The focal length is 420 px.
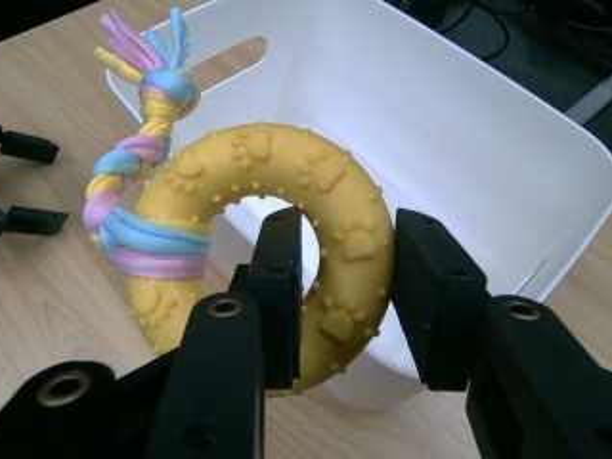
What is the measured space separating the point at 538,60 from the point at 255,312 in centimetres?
174.9

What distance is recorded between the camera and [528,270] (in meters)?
0.280

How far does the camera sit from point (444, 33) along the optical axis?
1523 millimetres

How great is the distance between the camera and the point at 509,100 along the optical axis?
24.6 centimetres

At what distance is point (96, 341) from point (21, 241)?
11.4cm

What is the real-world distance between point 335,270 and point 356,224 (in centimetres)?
1.1

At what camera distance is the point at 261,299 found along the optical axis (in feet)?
0.245

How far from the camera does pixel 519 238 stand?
0.951 feet

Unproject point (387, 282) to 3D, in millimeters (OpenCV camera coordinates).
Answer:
(19, 12, 95)

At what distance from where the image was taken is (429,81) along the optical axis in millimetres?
284

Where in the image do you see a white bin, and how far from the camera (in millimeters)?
(484, 123), 268 millimeters

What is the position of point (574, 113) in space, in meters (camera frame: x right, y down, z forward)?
(0.852, -0.367, 1.291)

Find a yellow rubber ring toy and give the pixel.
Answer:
[322, 259]

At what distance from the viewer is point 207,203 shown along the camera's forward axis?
0.100 meters

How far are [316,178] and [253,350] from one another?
46 millimetres

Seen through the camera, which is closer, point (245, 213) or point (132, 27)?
point (245, 213)

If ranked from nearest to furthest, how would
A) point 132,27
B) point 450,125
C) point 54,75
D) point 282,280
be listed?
point 282,280, point 450,125, point 54,75, point 132,27

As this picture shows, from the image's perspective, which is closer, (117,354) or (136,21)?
(117,354)

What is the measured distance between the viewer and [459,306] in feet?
0.240
